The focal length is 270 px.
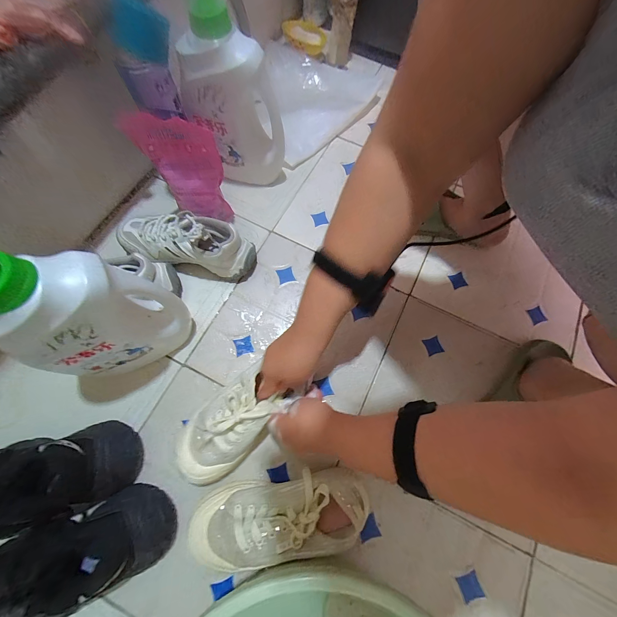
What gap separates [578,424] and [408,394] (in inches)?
11.44

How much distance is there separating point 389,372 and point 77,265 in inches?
17.61

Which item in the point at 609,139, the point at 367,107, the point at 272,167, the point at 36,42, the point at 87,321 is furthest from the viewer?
the point at 367,107

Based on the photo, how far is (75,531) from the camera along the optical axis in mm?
322

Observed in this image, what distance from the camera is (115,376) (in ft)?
1.440

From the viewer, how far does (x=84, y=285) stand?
27.4cm

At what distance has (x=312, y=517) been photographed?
14.02 inches

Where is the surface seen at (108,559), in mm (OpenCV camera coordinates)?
(-230, 289, 315)

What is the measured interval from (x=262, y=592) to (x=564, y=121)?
43.4 centimetres

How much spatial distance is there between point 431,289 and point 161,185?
593 mm

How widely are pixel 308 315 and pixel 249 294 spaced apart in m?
0.228

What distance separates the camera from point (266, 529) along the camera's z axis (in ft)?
1.181

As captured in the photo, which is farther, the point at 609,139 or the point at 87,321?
the point at 87,321

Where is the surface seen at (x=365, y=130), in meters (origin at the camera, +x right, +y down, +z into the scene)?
(0.139, -0.438, 0.669)

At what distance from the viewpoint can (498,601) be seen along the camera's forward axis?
375mm

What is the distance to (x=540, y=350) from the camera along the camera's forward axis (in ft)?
1.528

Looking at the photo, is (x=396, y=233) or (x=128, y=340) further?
(x=128, y=340)

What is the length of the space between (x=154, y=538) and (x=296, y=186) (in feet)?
2.065

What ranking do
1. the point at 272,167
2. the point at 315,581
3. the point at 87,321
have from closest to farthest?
the point at 315,581 → the point at 87,321 → the point at 272,167

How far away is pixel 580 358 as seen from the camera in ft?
1.603

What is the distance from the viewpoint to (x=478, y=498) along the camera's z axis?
0.198m

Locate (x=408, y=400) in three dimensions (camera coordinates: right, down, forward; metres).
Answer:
(0.166, 0.152, 0.452)
